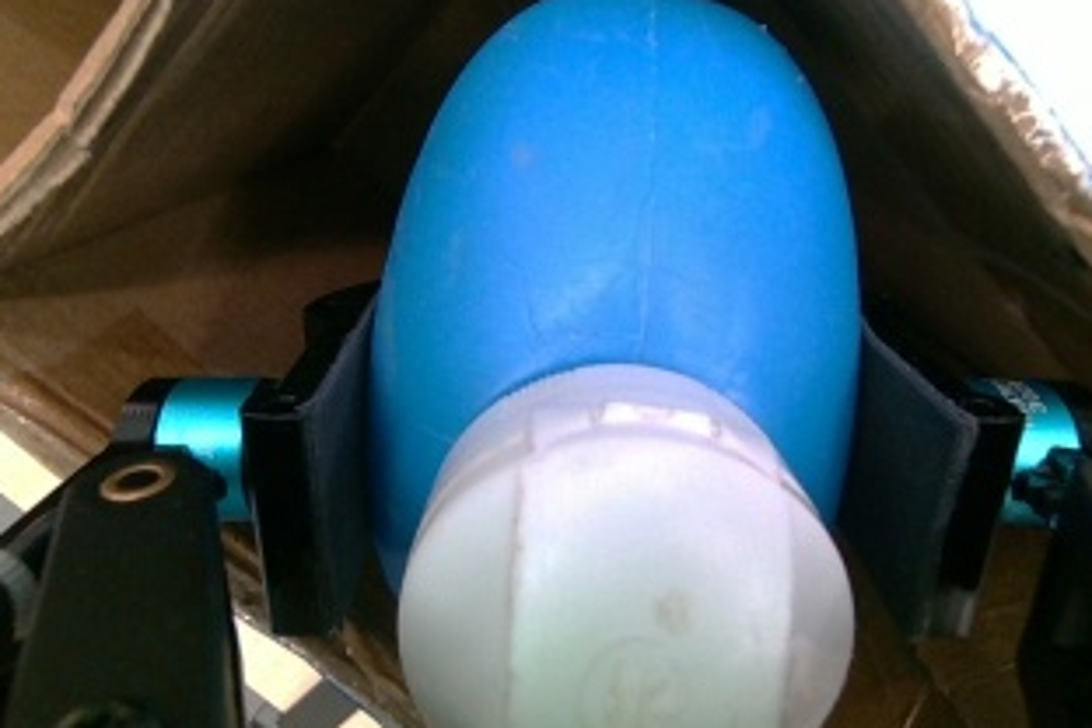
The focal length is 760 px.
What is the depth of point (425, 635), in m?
0.061
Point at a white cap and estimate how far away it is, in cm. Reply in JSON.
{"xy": [628, 600], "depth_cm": 5.6}
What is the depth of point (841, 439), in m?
0.089
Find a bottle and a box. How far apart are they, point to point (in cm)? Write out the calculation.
Bottle: at (593, 533), depth ~ 5.7 cm
Box: at (110, 117), depth ~ 7.4 cm
Offset in the image plane ~ 5.8 cm
Depth offset = 7.4 - 5.7 = 1.7 cm
Straight-line distance = sqrt(offset in the image plane**2 + depth offset**2) = sqrt(5.8**2 + 1.7**2) = 6.0 cm
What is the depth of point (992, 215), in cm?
8.7
